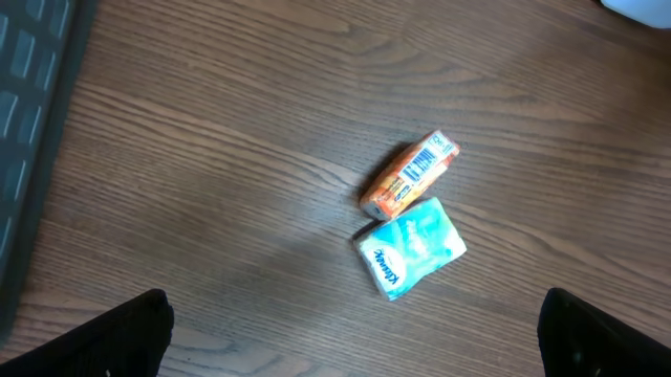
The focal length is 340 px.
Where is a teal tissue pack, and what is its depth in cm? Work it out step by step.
Pixel: (413, 244)
Endpoints: (371, 272), (452, 224)
Span in the image = √((452 − 371)² + (272 − 224)²) = 94 px
Physical span ≈ 7.4 cm
Depth = focal length × physical span ÷ span in the image = 340 × 7.4 ÷ 94 = 26.8 cm
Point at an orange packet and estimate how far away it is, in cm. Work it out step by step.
Pixel: (406, 178)
Endpoints: (393, 160), (424, 191)
Span in the image = √((424 − 393)² + (191 − 160)²) = 44 px
Physical span ≈ 3.2 cm
Depth = focal length × physical span ÷ span in the image = 340 × 3.2 ÷ 44 = 24.7 cm
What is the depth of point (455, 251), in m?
0.267
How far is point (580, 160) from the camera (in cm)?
31.9
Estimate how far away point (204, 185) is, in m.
0.275
